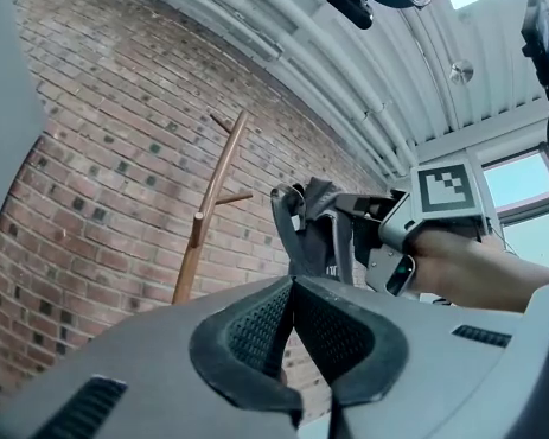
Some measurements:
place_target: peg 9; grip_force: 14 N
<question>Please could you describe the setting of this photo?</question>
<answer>Indoor room with a brick wall and a white ribbed ceiling</answer>
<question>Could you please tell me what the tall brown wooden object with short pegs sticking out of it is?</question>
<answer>A wooden coat rack</answer>
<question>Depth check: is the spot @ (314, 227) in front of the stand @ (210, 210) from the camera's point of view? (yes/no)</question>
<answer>yes</answer>
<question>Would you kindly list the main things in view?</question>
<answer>Gripper jaws, coat rack, dark cloth, hand-held device with a square marker, person's arm, brick wall, ceiling pipes, window</answer>
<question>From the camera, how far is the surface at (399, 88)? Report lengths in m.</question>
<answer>approx. 1.161 meters</answer>
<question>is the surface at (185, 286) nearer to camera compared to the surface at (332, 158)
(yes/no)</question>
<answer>yes</answer>
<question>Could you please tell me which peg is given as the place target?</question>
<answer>Peg 9</answer>
